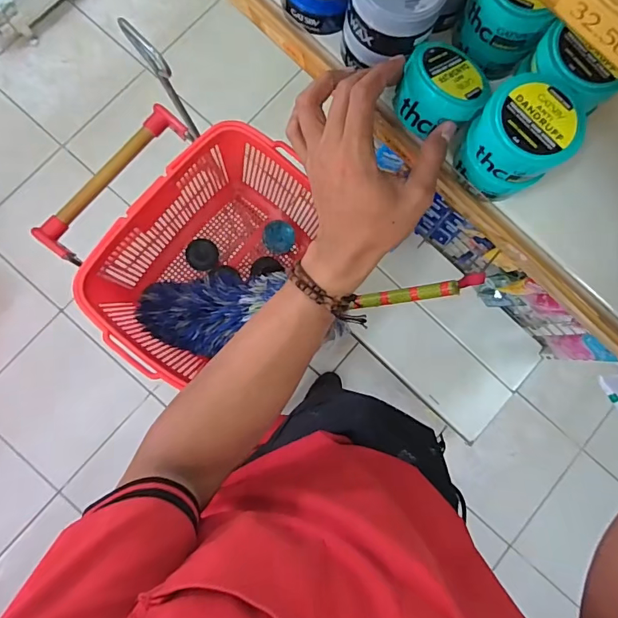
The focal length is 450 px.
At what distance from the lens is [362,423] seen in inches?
20.82

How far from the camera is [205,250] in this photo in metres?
0.890

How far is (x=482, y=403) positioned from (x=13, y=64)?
205.3cm

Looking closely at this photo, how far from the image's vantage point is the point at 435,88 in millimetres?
321

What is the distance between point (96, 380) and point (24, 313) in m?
0.340

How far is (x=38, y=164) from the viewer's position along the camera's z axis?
1688 millimetres

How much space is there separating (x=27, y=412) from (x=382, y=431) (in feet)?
5.077

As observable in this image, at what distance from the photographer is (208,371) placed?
393mm

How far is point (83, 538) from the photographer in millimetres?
311

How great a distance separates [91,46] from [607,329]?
1883mm

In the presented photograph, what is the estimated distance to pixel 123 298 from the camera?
33.95 inches

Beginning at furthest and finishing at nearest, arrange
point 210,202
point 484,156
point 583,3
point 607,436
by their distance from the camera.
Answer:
1. point 607,436
2. point 210,202
3. point 484,156
4. point 583,3

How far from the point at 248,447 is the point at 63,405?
1.524m

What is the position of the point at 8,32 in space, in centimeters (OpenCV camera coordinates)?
(-104.9, -97.5, 155.8)

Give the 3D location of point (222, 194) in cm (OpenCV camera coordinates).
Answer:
(-17.7, -24.0, 92.5)

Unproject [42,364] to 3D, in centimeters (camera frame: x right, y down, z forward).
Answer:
(-93.5, 19.2, 160.8)

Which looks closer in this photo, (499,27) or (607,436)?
(499,27)

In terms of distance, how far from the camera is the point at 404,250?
1425mm

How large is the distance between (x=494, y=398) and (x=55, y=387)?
59.78 inches

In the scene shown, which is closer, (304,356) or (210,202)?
(304,356)

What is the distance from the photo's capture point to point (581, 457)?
1.586m

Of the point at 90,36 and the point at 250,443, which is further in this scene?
the point at 90,36

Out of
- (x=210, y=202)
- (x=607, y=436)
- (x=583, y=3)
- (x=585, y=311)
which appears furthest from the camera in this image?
(x=607, y=436)
